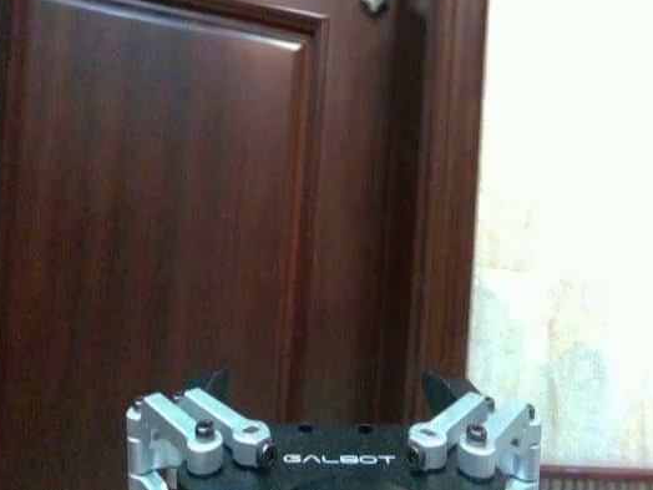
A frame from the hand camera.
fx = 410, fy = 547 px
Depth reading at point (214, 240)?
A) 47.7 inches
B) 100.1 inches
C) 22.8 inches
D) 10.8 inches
C)
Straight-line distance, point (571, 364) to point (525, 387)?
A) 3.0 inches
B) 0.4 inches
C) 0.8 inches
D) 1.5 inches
A)
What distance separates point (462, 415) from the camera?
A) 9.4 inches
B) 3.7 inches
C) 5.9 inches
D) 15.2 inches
C)
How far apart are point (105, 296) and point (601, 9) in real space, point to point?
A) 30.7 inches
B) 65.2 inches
A)
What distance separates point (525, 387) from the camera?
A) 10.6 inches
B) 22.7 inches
B)
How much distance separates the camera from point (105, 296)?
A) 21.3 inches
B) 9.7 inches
A)
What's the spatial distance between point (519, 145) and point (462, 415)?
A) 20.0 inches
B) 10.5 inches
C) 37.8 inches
A)
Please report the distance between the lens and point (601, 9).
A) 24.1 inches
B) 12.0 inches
A)
